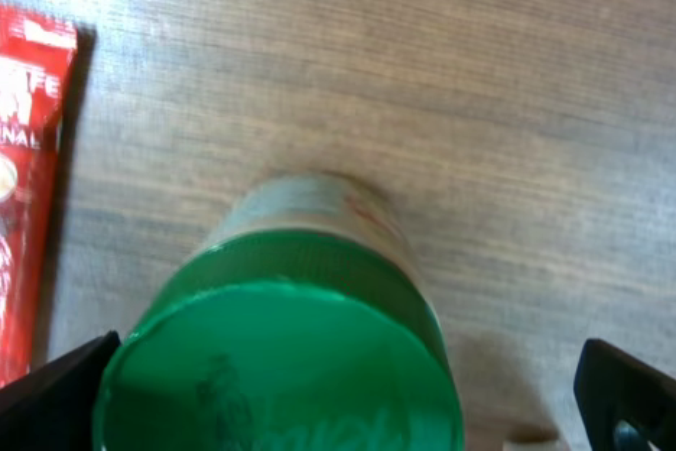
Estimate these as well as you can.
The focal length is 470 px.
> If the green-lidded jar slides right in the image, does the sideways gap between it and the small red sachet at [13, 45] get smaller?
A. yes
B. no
B
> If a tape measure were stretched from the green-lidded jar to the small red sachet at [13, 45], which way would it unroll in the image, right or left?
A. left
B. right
A
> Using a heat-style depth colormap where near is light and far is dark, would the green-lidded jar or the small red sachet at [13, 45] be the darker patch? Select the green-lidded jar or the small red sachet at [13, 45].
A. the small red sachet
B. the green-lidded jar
A
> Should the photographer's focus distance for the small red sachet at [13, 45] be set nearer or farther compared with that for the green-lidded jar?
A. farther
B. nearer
A
